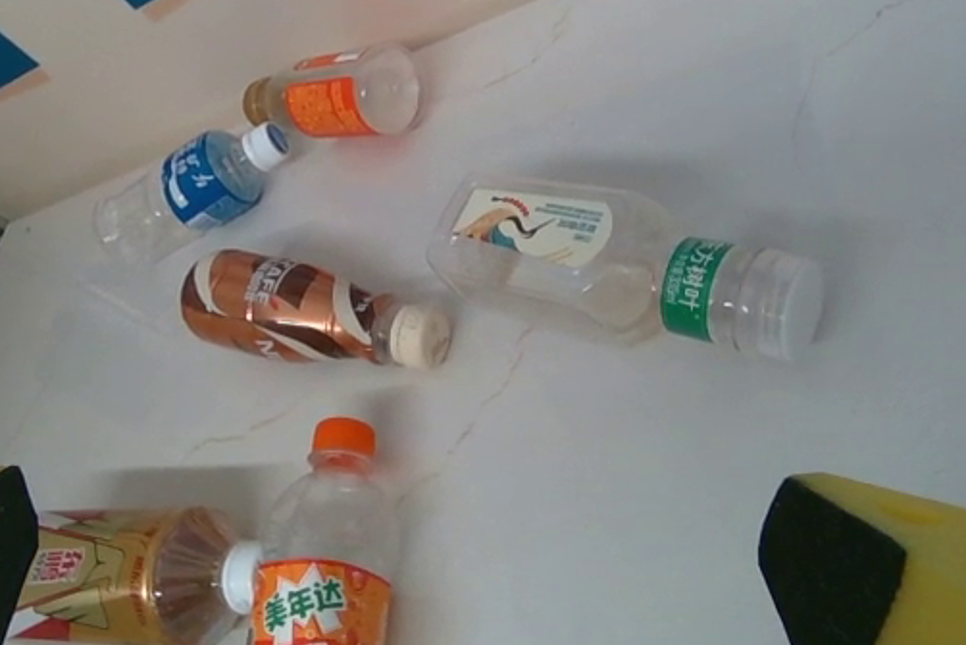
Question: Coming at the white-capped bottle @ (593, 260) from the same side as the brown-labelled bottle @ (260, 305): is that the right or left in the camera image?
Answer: left

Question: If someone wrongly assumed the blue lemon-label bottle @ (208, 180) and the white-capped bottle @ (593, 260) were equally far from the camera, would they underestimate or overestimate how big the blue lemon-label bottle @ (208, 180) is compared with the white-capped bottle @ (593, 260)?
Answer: underestimate

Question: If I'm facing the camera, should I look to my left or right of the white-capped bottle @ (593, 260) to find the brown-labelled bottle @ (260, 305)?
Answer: right

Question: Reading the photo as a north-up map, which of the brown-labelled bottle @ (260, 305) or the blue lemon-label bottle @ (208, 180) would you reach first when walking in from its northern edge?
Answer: the blue lemon-label bottle

